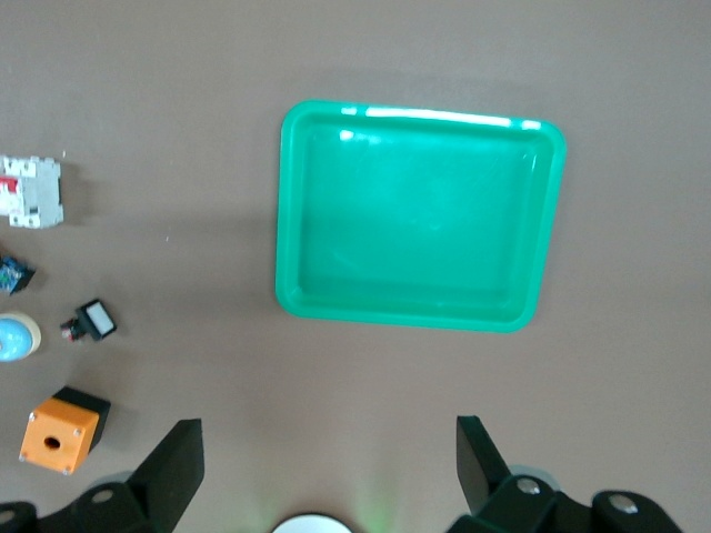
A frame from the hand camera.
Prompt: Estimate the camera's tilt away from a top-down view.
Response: 15°

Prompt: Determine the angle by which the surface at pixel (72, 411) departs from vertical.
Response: 8°

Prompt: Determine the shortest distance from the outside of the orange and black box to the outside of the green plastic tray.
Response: 29.9 centimeters

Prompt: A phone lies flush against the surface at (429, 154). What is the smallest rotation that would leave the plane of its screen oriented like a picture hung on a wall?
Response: 90°

